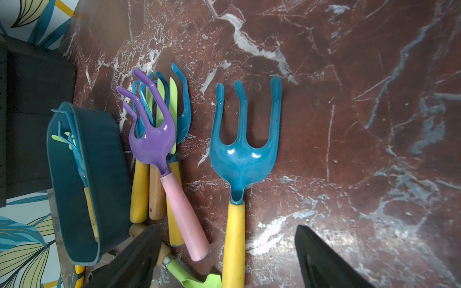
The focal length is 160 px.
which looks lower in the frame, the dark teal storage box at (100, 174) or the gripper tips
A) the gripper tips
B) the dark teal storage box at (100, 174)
A) the gripper tips
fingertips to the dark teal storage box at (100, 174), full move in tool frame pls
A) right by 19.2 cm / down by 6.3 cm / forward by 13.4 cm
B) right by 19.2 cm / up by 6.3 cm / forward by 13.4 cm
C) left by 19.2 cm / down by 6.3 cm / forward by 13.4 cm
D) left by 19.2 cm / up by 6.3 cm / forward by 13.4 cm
C) left by 19.2 cm / down by 6.3 cm / forward by 13.4 cm
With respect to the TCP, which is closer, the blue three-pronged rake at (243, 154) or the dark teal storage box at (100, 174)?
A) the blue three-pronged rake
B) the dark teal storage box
A) the blue three-pronged rake
